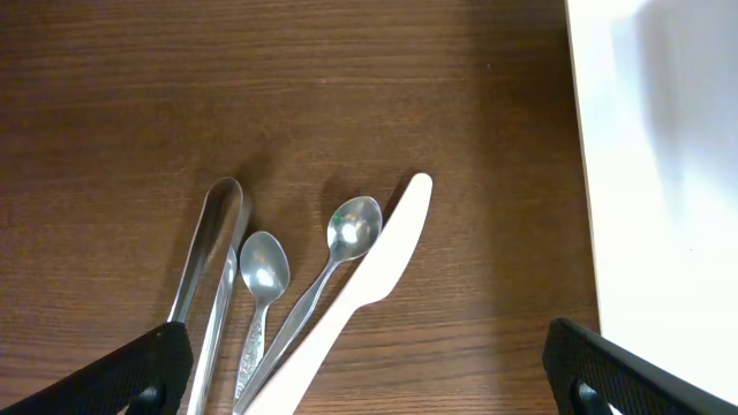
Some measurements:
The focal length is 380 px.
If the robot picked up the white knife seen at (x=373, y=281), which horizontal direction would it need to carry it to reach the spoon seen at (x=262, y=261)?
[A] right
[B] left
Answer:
[B]
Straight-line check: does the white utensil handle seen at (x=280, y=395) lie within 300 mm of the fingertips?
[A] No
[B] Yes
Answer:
[B]
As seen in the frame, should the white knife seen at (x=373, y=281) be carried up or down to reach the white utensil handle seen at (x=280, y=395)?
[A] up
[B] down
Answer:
[B]
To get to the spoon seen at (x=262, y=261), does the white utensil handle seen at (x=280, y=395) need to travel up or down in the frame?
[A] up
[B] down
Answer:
[A]
